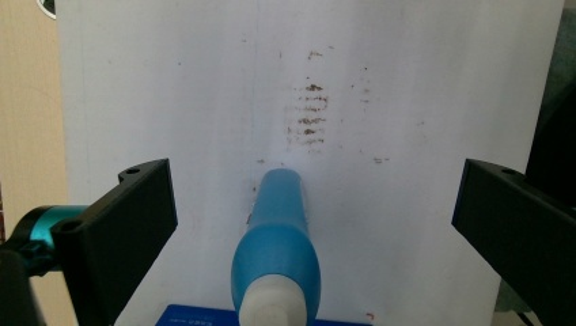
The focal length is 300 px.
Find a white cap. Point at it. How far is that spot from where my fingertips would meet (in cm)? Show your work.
Where the fingertips would meet: at (313, 182), depth ≈ 11.4 cm
White cap: at (272, 307), depth ≈ 13.0 cm
Ahead = object depth − fingertip depth = 13.0 − 11.4 = 1.6 cm
Right of the fingertips ≈ -1.7 cm
Down from the fingertips ≈ 5.7 cm
Distance = √(ahead² + right² + down²) = √(1.6² + (-1.7)² + 5.7²) = 6.2 cm
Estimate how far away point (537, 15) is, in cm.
29.0
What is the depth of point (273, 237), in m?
0.16
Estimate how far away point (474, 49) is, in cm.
29.6
